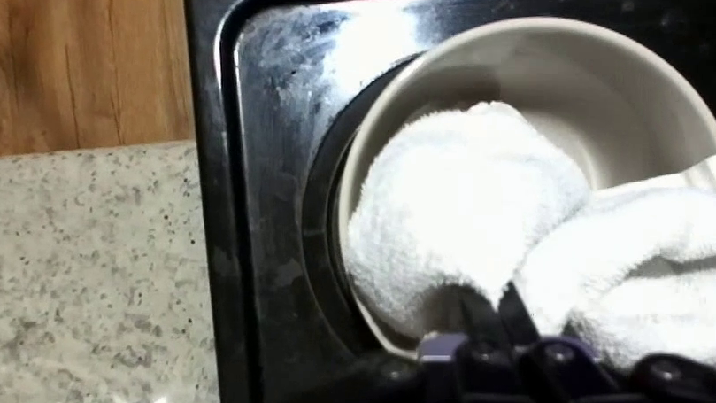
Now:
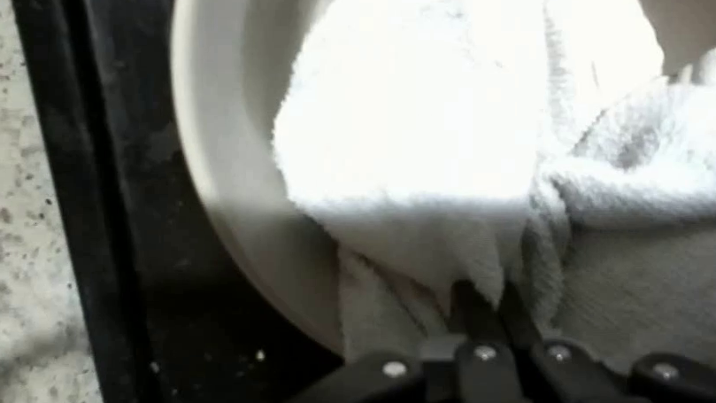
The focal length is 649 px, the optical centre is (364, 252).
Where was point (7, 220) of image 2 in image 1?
[158, 335]
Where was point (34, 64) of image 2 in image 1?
[209, 218]
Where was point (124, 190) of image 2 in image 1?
[257, 305]
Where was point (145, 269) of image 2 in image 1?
[266, 364]
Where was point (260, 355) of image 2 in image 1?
out of view
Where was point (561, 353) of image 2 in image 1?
on the gripper
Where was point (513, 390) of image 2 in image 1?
on the gripper
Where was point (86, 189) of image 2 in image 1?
[234, 302]
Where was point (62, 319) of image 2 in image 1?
out of view
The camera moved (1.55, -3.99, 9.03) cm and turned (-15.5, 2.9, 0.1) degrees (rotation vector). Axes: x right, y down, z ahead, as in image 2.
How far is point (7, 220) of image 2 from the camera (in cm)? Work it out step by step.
Same point in image 1: (158, 335)
Lens distortion: small
Without the rotation = (158, 335) rotated by (15.5, -2.9, -0.1) degrees = (121, 159)
Disparity in x = 121 − 7 = 114 px
Pixels from centre = 121 − 364 = -243 px
Depth = (focal length × move right − pixels from centre × move ahead) / disparity = (649 × 1.55 − (-243) × 9.03) / 114 = (1005.95 − (-2194.29)) / 114 = 3200.24 / 114 = 28.1 cm
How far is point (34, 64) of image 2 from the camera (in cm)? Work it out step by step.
Same point in image 1: (209, 218)
Lens distortion: small
Without the rotation = (209, 218) rotated by (15.5, -2.9, -0.1) degrees = (164, 33)
Disparity in x = 164 − 34 = 130 px
Pixels from centre = 164 − 364 = -200 px
Depth = (focal length × move right − pixels from centre × move ahead) / disparity = (649 × 1.55 − (-200) × 9.03) / 130 = (1005.95 − (-1806)) / 130 = 2811.95 / 130 = 21.6 cm
